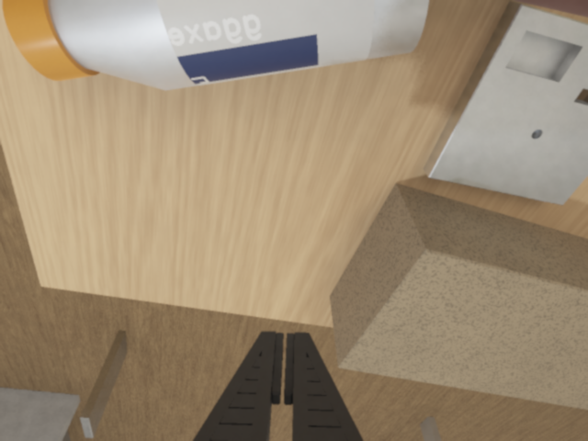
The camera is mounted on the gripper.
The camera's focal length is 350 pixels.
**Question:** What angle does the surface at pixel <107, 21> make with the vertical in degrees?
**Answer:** ~66 degrees

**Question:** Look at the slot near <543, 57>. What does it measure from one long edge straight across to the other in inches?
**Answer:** ~0.6 inches

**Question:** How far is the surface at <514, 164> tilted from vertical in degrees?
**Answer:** ~90 degrees

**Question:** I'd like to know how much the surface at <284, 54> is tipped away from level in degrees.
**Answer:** ~38 degrees

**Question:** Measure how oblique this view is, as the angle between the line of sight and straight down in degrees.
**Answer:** ~38 degrees

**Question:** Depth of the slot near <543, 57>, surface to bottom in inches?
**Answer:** ~0.2 inches

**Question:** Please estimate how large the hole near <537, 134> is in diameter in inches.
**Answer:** ~0.2 inches

